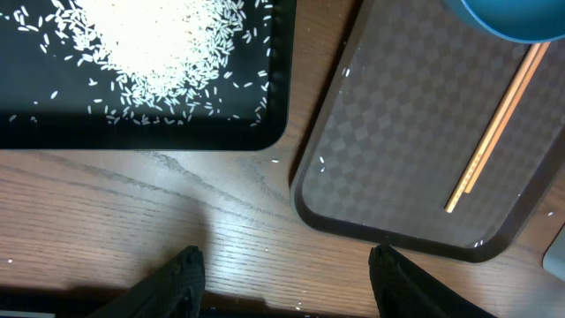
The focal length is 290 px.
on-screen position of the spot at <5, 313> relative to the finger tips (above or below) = Below
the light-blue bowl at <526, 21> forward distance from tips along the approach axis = 19.9 centimetres
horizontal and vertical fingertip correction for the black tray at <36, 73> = Left 17.8 centimetres, up 3.8 centimetres
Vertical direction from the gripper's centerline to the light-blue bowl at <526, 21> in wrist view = Up
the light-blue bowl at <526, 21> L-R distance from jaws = Right 20.6 centimetres
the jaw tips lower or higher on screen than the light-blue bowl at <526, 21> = Lower
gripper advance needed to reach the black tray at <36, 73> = 13.9 centimetres
